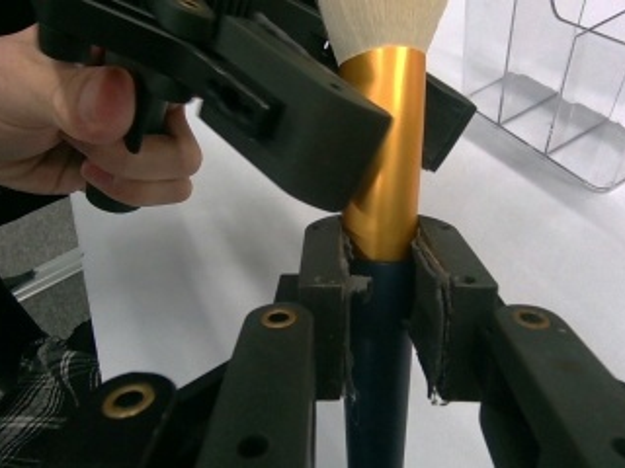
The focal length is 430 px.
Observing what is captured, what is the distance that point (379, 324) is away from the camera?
0.084m

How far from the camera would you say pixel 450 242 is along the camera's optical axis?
0.080m

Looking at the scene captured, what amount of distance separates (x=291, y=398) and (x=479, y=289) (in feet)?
0.118

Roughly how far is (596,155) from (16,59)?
0.265 m

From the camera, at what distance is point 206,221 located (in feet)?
0.960

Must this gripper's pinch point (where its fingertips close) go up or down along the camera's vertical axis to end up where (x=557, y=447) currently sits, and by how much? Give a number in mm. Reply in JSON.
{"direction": "down", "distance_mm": 18}

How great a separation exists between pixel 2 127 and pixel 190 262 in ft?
0.434

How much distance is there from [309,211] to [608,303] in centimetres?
17.3

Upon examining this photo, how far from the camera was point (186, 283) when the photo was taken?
0.860 feet

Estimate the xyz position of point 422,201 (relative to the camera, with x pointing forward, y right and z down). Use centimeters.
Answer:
(26.3, 6.9, -2.0)

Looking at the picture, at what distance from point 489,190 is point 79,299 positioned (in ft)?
4.075

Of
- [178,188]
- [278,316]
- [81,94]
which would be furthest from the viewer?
[178,188]

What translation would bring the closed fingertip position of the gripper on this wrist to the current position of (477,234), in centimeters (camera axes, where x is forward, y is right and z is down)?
(12.7, 8.0, -0.6)

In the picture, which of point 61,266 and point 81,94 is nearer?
point 81,94

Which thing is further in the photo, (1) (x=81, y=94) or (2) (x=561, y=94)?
(2) (x=561, y=94)

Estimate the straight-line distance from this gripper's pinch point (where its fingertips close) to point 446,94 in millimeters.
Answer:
54

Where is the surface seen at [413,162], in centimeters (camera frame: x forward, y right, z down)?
(8.2, 2.0, -1.4)

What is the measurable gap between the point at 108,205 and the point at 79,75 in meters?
0.087

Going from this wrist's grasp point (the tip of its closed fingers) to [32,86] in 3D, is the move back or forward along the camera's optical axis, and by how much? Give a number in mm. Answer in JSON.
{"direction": "forward", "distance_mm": 22}

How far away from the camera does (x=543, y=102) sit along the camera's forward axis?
241mm

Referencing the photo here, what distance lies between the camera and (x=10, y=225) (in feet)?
4.784

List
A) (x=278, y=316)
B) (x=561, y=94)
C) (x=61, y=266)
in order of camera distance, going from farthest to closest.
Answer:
(x=61, y=266) → (x=561, y=94) → (x=278, y=316)

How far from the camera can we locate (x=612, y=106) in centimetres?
20.1

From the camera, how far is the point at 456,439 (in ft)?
0.578

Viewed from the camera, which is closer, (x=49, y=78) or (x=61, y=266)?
(x=49, y=78)

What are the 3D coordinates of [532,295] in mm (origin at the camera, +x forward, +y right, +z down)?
(209, 112, 31)

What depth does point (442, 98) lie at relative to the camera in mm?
123
